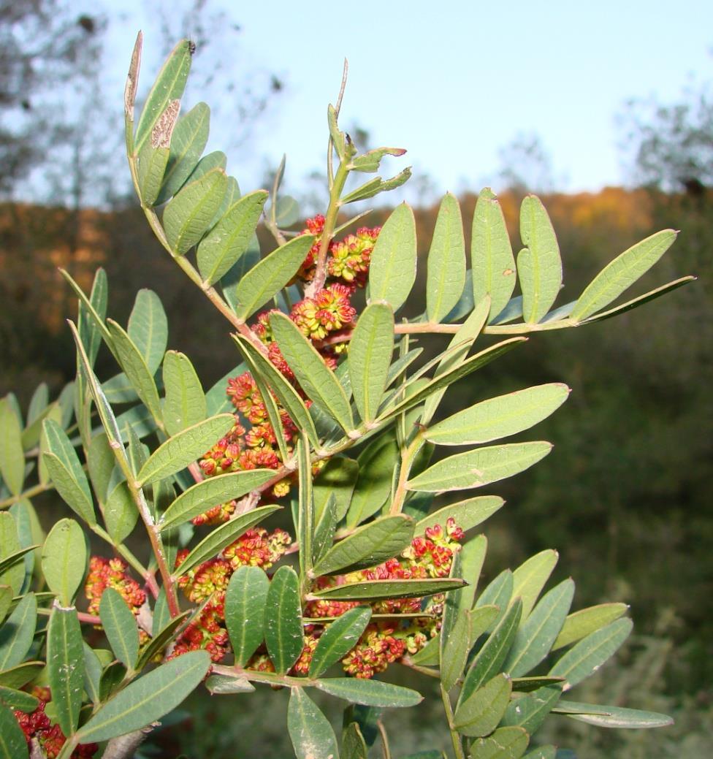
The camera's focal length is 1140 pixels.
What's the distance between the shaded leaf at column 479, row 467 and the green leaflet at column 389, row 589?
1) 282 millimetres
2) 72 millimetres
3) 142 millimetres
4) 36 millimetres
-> 4
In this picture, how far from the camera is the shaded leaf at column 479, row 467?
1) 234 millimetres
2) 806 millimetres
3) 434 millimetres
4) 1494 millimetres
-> 1
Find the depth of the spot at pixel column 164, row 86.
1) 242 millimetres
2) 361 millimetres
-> 1
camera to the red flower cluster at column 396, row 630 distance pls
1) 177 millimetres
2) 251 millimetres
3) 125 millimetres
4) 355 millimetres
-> 2
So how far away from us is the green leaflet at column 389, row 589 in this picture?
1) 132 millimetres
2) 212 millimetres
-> 2
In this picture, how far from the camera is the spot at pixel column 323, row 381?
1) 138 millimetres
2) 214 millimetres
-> 2
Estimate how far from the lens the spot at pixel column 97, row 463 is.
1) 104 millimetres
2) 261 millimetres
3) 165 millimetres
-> 2
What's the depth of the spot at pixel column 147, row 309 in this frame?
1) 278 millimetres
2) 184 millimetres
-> 1
